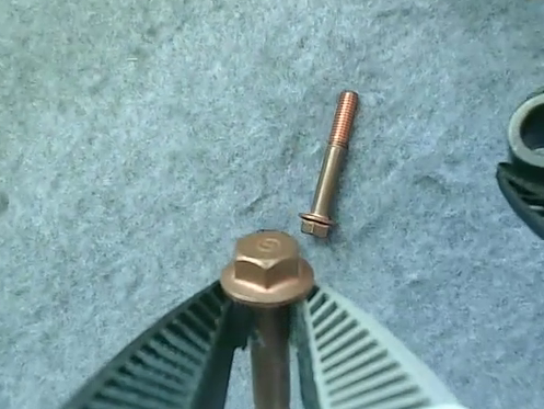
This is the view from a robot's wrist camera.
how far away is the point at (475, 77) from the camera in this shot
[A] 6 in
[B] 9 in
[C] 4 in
B
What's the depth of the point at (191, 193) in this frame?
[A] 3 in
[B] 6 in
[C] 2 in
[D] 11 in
D
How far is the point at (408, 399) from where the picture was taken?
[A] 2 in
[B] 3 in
B
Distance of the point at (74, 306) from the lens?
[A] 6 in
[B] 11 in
B
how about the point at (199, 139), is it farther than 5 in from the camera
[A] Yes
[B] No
A
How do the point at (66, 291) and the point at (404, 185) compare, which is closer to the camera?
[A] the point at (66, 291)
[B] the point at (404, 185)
B
